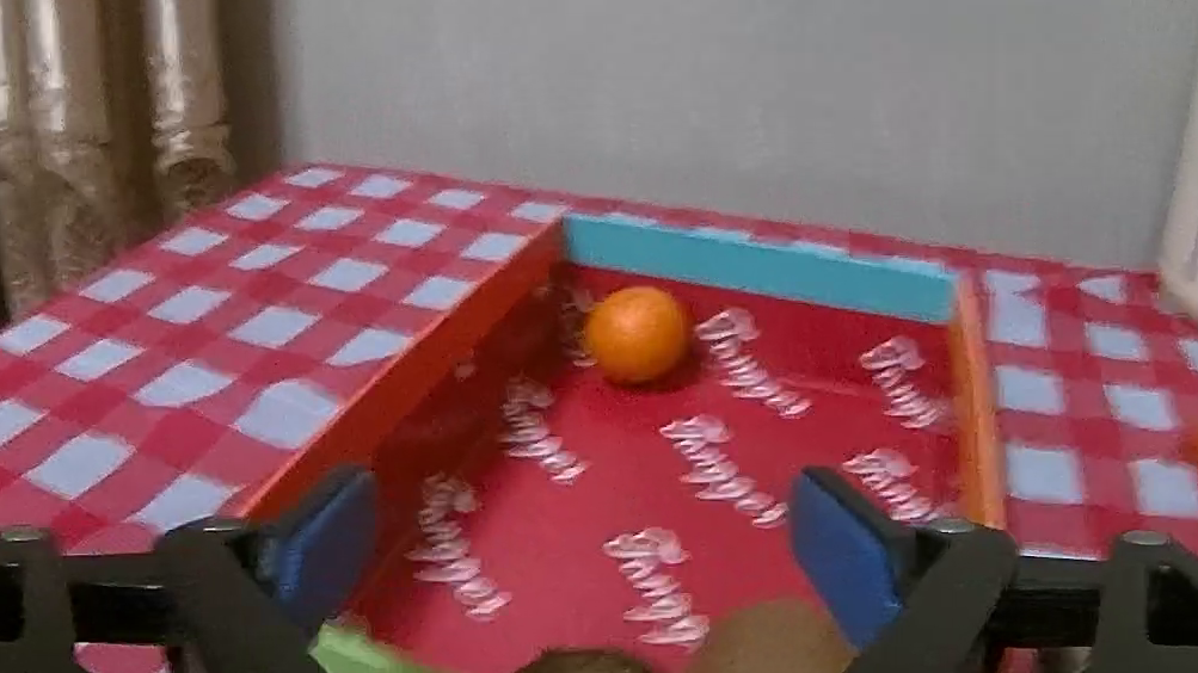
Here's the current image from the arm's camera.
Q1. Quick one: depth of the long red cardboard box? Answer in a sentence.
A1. From where the picture was taken, the long red cardboard box is about 30.0 centimetres away.

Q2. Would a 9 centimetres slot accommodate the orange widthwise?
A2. yes

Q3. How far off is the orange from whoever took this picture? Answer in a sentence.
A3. The distance between the lens and the orange is 33.1 centimetres.

